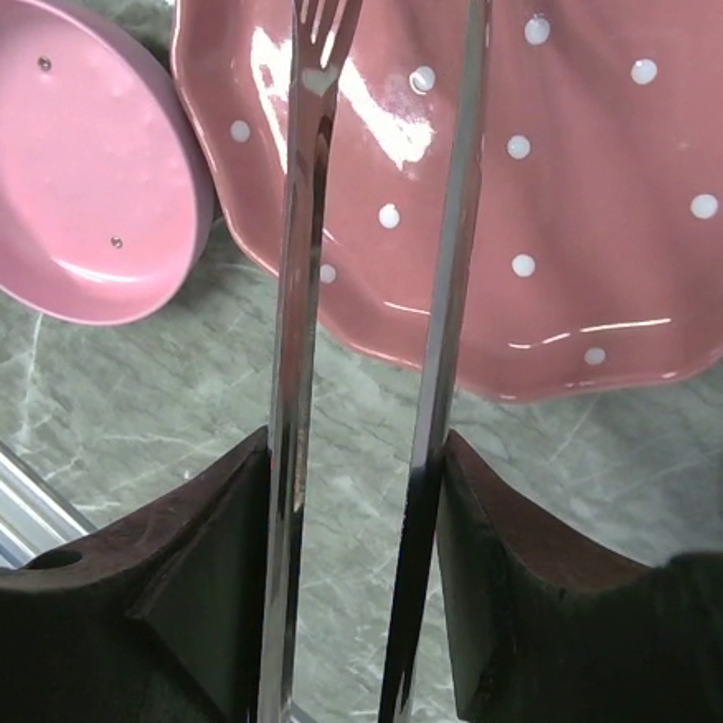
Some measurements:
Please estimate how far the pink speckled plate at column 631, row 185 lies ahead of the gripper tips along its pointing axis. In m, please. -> Something like 0.067 metres.
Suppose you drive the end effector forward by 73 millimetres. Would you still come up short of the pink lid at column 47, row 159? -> yes
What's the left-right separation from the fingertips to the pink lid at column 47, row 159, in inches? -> Estimate: 4.6 inches left.
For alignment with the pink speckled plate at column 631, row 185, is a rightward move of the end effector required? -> yes
